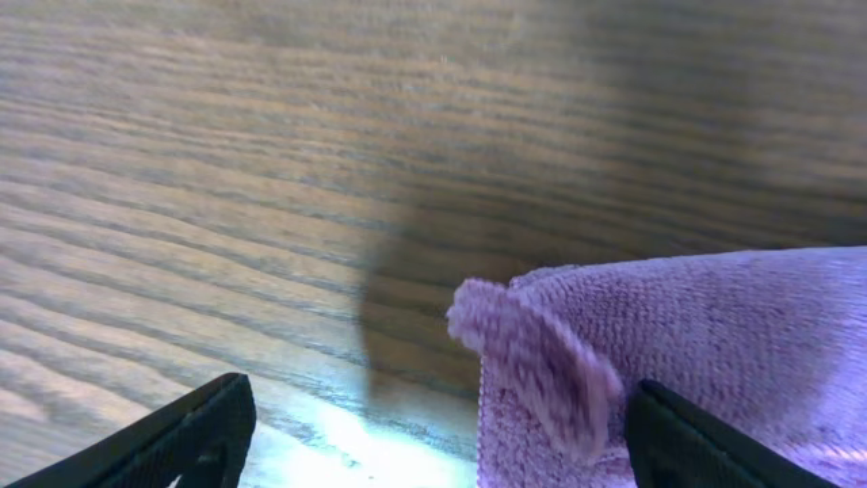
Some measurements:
Q1. Is the cloth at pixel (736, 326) leftwards compared to the claw? Reply YES or NO.
A1. NO

Q2. Estimate depth: the cloth.
A2. Close to 10.4 centimetres.

Q3. Robot, how far up or down in your own frame do you need to shift to line up with the cloth?
A3. I'd say 0.9 centimetres up.

